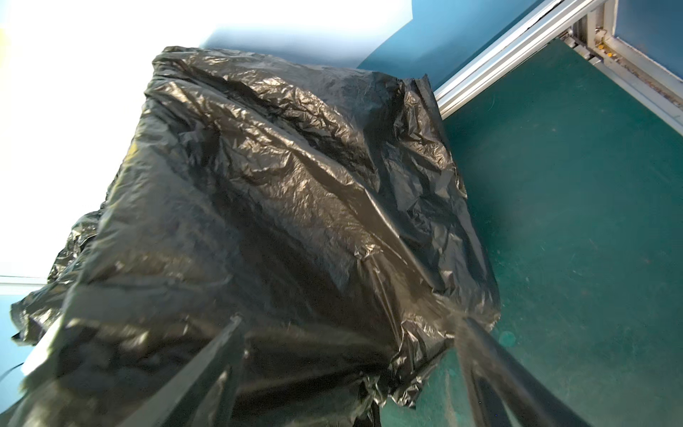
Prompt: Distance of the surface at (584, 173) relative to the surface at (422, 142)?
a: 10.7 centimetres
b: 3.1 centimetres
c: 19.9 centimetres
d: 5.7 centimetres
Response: c: 19.9 centimetres

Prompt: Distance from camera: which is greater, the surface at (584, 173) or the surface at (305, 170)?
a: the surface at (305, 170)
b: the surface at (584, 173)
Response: b: the surface at (584, 173)

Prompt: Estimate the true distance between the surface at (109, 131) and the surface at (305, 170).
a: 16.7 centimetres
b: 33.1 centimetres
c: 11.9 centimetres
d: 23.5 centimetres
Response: b: 33.1 centimetres

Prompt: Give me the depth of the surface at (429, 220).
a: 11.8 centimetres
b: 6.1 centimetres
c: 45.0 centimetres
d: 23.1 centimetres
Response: d: 23.1 centimetres

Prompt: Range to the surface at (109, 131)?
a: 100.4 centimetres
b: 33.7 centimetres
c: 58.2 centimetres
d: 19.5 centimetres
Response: b: 33.7 centimetres

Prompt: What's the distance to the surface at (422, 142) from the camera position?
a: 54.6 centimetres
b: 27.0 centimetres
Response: b: 27.0 centimetres

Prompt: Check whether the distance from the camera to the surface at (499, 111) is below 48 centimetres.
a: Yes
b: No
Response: a: Yes

